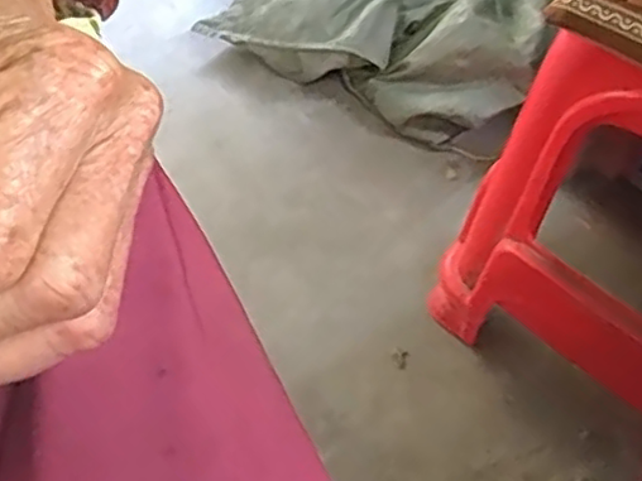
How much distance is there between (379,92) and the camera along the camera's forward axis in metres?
1.249

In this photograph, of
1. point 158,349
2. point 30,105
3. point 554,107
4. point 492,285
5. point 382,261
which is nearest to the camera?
point 30,105

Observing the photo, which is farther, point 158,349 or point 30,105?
point 158,349

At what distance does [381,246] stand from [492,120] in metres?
0.281

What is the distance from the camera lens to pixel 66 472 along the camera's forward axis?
226mm

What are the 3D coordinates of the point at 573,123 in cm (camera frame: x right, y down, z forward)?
(24.4, -11.9, 77.5)

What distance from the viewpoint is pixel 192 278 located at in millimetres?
296

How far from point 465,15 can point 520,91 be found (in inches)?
5.98

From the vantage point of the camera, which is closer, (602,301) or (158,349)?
(158,349)

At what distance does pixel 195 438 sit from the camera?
24.8 cm

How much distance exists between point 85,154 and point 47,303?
0.034m

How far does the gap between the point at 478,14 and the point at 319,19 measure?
0.259 m

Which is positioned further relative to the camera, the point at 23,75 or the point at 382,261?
the point at 382,261

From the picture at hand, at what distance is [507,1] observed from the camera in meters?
1.314

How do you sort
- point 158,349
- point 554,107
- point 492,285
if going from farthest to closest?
point 492,285
point 554,107
point 158,349

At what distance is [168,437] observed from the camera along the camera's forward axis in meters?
0.244

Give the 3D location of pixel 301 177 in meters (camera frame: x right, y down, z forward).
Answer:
(-0.033, -0.102, 1.192)

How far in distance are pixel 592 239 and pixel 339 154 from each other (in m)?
0.380

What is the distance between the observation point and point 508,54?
3.953 feet

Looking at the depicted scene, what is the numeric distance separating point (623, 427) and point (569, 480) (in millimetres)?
91

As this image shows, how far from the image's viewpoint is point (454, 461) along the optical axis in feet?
3.056

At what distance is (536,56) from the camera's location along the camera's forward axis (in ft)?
3.918

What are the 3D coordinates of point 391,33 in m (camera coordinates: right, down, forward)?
(0.110, -0.335, 1.217)
